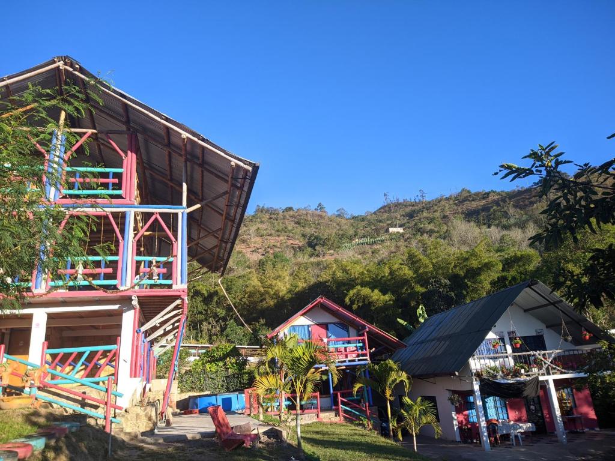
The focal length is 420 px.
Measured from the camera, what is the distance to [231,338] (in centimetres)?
3275

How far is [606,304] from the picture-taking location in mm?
21625

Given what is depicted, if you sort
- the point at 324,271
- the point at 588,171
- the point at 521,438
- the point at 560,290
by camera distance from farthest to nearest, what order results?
the point at 324,271, the point at 560,290, the point at 521,438, the point at 588,171

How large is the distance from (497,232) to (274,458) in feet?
186

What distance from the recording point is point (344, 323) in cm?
2330

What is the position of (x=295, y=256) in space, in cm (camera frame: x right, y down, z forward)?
(-183, 400, 6581)

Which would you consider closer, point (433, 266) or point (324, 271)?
point (433, 266)

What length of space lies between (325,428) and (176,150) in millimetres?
11249

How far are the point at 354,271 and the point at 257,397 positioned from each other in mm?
19314

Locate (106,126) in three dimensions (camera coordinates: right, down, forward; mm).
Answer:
(-6520, -3382, 13633)

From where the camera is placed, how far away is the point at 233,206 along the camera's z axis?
14008 mm

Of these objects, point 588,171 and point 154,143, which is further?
point 154,143

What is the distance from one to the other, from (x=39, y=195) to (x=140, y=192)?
28.5 ft

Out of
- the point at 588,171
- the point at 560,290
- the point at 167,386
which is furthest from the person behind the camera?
the point at 560,290

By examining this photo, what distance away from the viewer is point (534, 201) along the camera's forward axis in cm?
7519

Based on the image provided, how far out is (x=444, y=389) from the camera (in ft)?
56.2

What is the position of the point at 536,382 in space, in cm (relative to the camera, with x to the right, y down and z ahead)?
(825, 550, 1516)

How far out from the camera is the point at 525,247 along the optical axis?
1863 inches

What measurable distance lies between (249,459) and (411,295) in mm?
24937

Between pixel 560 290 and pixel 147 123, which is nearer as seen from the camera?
pixel 147 123

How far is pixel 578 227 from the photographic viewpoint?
7.16 m

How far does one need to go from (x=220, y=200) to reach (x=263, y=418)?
8.48 m

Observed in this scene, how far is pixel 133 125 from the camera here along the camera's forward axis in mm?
13258
